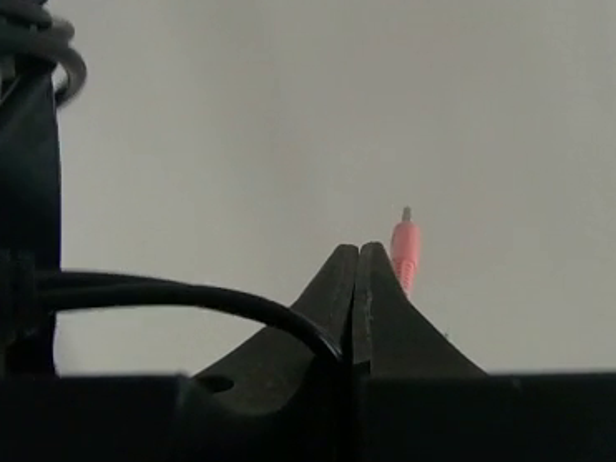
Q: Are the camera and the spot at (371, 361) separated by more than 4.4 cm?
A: yes
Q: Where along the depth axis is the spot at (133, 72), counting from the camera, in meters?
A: 0.520 m
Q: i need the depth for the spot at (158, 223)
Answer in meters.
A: 0.572 m
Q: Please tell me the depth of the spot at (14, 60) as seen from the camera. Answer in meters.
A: 0.107 m
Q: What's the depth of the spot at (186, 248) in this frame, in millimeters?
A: 577 mm
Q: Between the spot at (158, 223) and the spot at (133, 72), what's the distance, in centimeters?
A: 12.8 cm
